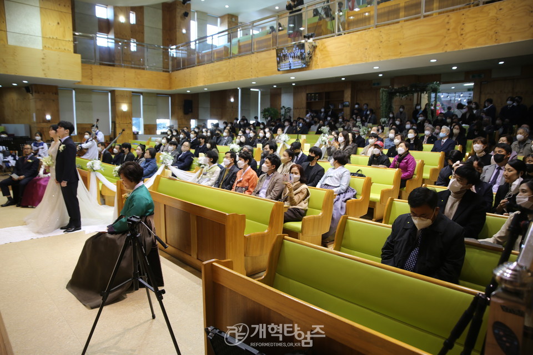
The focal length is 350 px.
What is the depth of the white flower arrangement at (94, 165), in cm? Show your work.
Edges: (86, 166), (102, 166)
Real size: about 25.8 cm
Apparent size = 102 - 86 = 16 px
Distance from the camera = focal length * real size / apparent size = 350 * 25.8 / 16 = 564.4 cm
